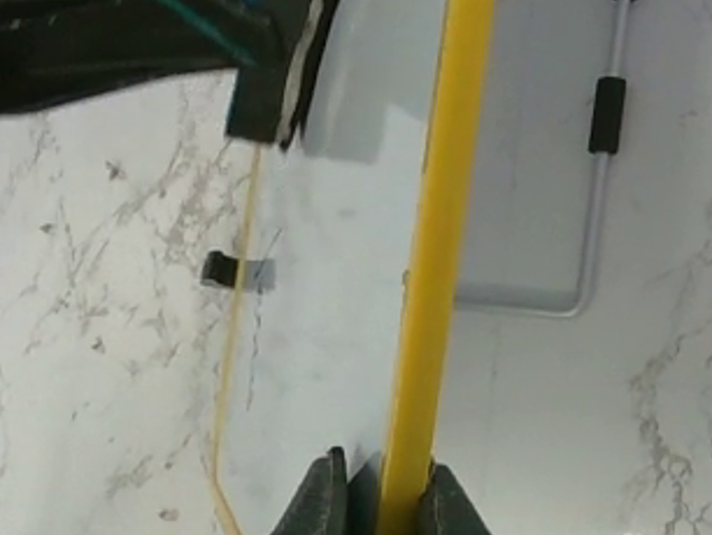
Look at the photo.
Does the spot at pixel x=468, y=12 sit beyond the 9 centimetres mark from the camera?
yes
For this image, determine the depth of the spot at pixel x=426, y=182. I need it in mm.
127 millimetres
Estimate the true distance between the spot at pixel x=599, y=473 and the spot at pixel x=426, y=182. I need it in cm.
21.2 centimetres
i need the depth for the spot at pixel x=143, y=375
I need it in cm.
45.9 centimetres
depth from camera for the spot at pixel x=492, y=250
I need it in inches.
13.8 inches
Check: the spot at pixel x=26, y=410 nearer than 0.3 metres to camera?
no
